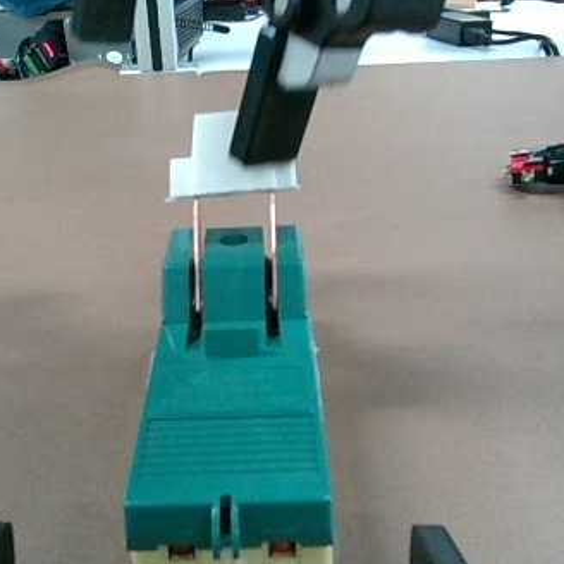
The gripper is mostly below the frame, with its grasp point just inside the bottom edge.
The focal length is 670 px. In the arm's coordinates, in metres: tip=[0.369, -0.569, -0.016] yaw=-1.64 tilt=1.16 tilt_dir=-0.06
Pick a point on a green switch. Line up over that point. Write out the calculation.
Green switch: at (232, 441)
Going straight down, the gripper lands at: (211, 562)
Gap right in the picture ~ 0.007 m
Gap up in the picture ~ 0.002 m
Picture right, in the arm's axes = (cos(yaw), sin(yaw)) = (cos(-1.64), sin(-1.64)) = (-0.069, -0.998)
Picture up, in the arm's axes = (-sin(yaw), cos(yaw)) = (0.998, -0.069)
Move = gap right * picture right + gap up * picture up = 0.007 * (-0.069, -0.998) + 0.002 * (0.998, -0.069) = (0.002, -0.007) m
New position = tip + move = (0.369, -0.569) + (0.002, -0.007) = (0.371, -0.576) m
Length of the move = sqrt(0.002**2 + (-0.007)**2) = 0.007 m
Lined up already (within 0.02 m)? 0.007 < 0.02, so yes
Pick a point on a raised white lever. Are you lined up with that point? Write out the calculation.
Raised white lever: at (234, 164)
Going straight down, the gripper lands at: (211, 562)
Gap right in the picture ~ 0.007 m
Gap up in the picture ~ 0.082 m
Picture right, in the arm's axes = (cos(yaw), sin(yaw)) = (cos(-1.64), sin(-1.64)) = (-0.069, -0.998)
Picture up, in the arm's axes = (-sin(yaw), cos(yaw)) = (0.998, -0.069)
Move = gap right * picture right + gap up * picture up = 0.007 * (-0.069, -0.998) + 0.082 * (0.998, -0.069) = (0.081, -0.013) m
New position = tip + move = (0.369, -0.569) + (0.081, -0.013) = (0.450, -0.582) m
Length of the move = sqrt(0.081**2 + (-0.013)**2) = 0.082 m
Lined up (within 0.02 m)? 0.082 >= 0.02, so no
